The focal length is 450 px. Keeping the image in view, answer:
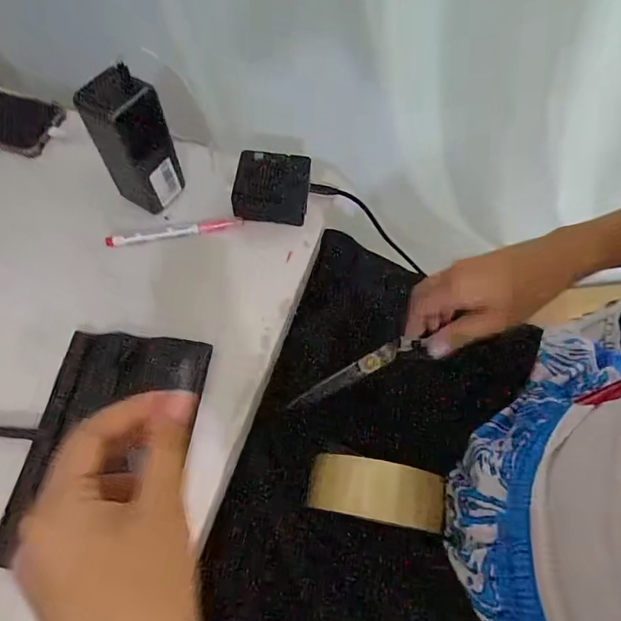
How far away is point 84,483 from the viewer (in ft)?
0.610

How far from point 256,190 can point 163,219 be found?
105 millimetres

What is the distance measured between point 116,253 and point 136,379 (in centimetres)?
13.7

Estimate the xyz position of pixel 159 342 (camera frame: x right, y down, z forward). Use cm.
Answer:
(-13.6, 2.9, 40.3)

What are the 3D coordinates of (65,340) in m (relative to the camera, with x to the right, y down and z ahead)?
(-0.225, 0.028, 0.412)

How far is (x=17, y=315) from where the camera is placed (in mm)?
427

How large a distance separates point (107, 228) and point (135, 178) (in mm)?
62

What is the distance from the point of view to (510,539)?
32.5 cm

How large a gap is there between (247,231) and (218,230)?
0.098 ft

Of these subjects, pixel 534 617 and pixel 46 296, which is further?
pixel 46 296

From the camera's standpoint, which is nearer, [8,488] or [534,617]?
[534,617]

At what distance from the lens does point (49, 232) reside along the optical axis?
45.0 centimetres

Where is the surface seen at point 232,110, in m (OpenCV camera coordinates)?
(-0.143, -0.363, 0.809)

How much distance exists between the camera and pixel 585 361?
0.432 meters

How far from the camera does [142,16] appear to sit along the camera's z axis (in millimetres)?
666

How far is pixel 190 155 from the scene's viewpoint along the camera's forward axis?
49.5 centimetres

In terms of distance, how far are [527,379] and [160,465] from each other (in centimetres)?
35.7

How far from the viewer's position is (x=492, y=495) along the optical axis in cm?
34.6

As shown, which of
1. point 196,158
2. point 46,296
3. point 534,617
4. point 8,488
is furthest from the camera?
point 196,158

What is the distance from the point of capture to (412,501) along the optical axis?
0.383m

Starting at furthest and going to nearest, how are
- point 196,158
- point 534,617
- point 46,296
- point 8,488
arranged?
point 196,158 → point 46,296 → point 8,488 → point 534,617

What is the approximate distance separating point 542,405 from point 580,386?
1.92 inches
